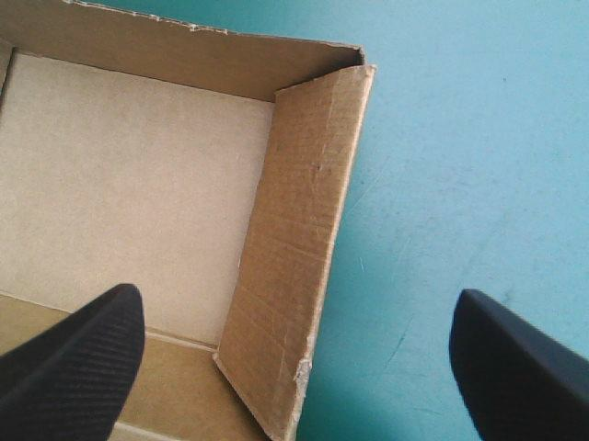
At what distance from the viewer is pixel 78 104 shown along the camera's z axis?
323mm

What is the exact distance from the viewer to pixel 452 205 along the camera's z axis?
30.5cm

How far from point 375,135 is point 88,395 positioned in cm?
25.5

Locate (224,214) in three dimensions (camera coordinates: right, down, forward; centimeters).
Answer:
(-4.8, 1.0, 31.1)

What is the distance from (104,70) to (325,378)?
0.262 m

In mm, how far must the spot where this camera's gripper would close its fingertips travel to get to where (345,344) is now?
196

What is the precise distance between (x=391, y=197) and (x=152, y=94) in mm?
181

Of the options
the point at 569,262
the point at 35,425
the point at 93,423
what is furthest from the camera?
the point at 569,262

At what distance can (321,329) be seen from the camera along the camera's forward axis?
0.306m

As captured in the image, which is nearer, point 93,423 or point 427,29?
point 93,423

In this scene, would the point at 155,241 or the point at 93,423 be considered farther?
the point at 155,241

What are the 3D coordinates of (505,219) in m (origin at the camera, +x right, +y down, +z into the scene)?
(0.140, 0.013, 0.301)

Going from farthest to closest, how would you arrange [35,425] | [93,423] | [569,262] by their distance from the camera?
[569,262], [93,423], [35,425]

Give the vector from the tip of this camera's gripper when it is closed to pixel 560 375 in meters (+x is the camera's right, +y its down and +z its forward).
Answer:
(0.045, -0.001, -0.043)

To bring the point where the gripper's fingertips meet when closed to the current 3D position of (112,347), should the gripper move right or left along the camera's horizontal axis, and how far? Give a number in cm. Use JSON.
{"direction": "left", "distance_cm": 4.2}

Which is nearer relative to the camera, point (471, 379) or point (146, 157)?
point (471, 379)

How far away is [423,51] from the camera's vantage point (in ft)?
1.030

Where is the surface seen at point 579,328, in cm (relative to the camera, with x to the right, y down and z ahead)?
(18.2, 8.3, 29.2)

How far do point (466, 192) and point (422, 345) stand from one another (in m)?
0.106

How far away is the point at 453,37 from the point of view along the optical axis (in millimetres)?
313

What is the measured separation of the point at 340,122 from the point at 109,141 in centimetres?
18.4

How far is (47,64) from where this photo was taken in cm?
32.6

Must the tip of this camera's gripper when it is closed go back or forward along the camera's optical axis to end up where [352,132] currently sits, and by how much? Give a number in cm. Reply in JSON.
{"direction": "forward", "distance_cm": 7.9}

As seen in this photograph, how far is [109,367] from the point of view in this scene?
102mm

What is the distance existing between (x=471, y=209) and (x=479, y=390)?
215 millimetres

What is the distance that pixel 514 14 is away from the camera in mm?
310

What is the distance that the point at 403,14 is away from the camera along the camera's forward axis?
1.040 feet
